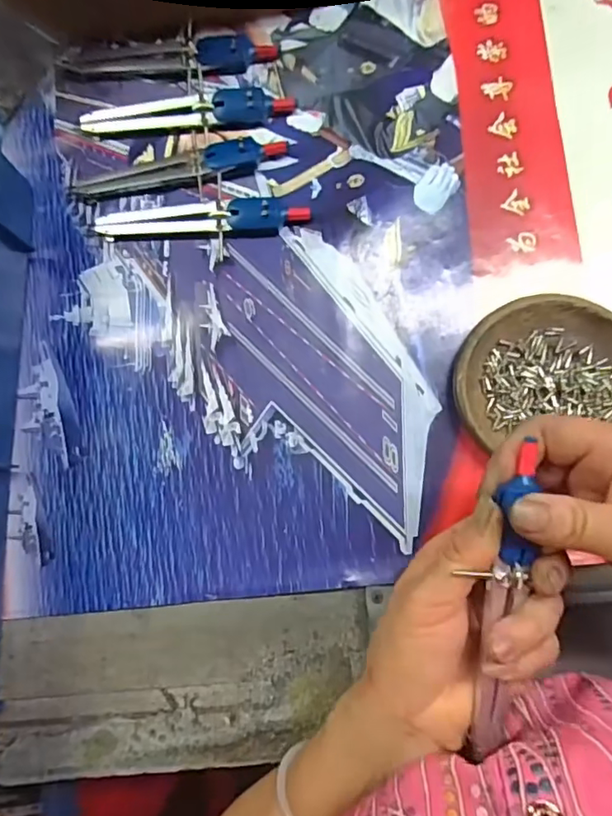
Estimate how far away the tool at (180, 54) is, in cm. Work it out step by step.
Opposite edges: (57, 63), (279, 51)
Physical size parallel to the image plane ≈ 15.5 cm
Size in pixels = √((279 − 57)² + (63 − 51)²) = 222 px
Focal length ≈ 540 px
Depth = focal length × physical size ÷ size in pixels = 540 × 15.5 ÷ 222 = 37.7 cm
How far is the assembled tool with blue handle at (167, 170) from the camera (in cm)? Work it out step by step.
Opposite edges: (70, 191), (289, 147)
Physical size parallel to the image plane ≈ 15.3 cm
Size in pixels = √((289 − 70)² + (191 − 147)²) = 223 px
Depth = focal length × physical size ÷ size in pixels = 540 × 15.3 ÷ 223 = 37.0 cm
